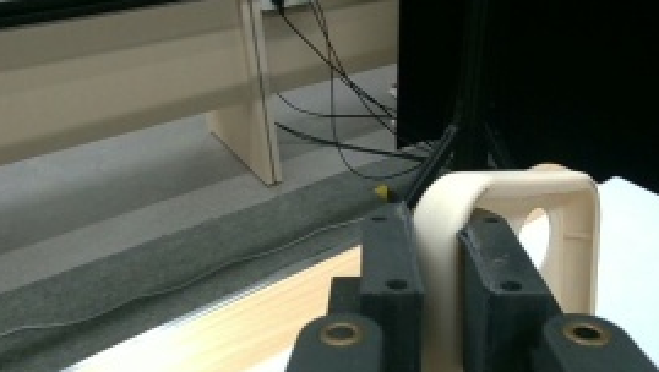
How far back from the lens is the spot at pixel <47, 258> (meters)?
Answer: Roughly 1.655 meters from the viewpoint.
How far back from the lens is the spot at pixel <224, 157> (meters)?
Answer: Roughly 2.091 meters from the viewpoint.
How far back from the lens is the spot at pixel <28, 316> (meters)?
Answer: Roughly 1.445 meters from the viewpoint.
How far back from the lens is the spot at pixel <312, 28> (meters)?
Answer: Roughly 1.675 meters from the viewpoint.
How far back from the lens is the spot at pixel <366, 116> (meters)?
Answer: Roughly 2.293 meters from the viewpoint.
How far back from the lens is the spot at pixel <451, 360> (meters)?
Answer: Roughly 0.093 meters from the viewpoint.
